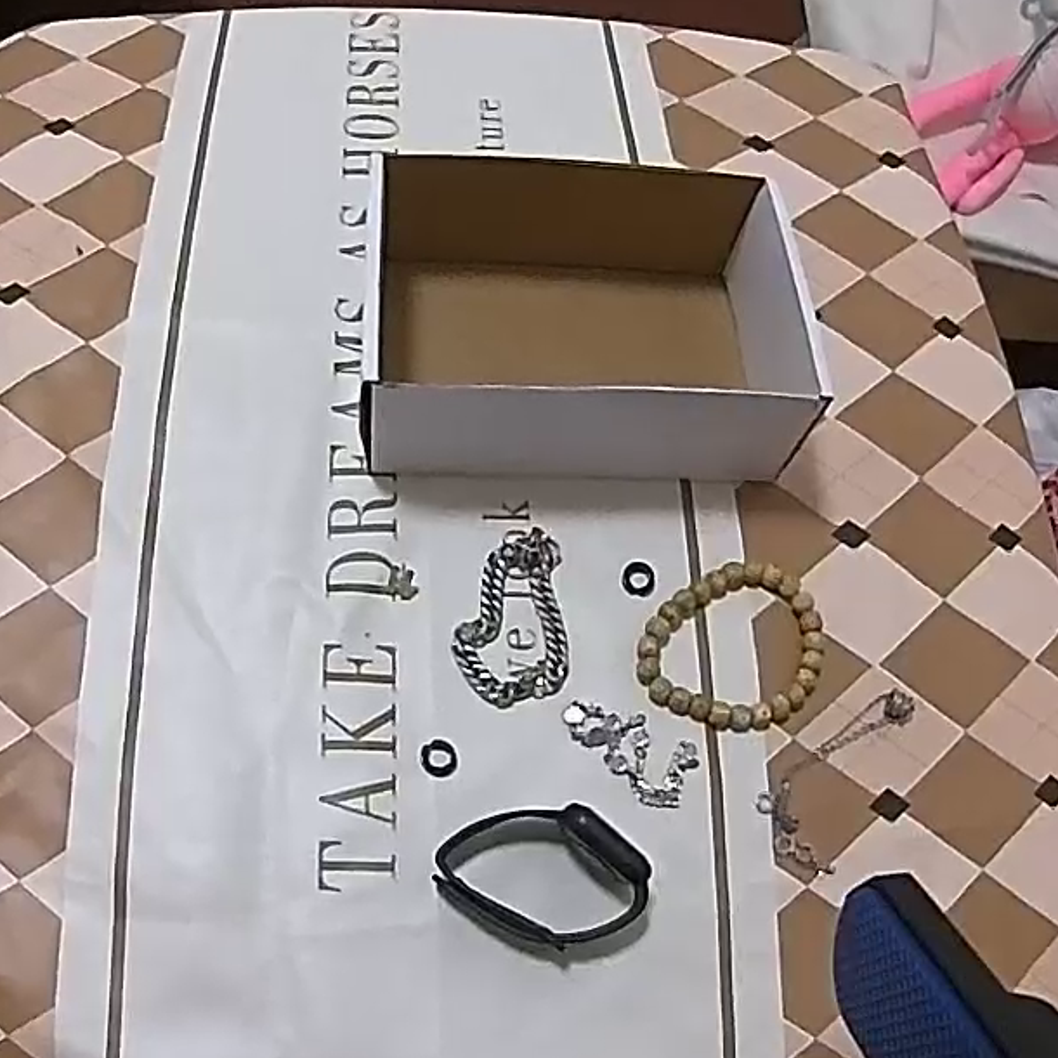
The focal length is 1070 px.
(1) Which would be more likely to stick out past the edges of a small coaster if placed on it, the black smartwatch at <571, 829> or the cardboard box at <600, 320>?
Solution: The cardboard box.
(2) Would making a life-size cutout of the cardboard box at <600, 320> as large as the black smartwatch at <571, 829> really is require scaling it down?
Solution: Yes.
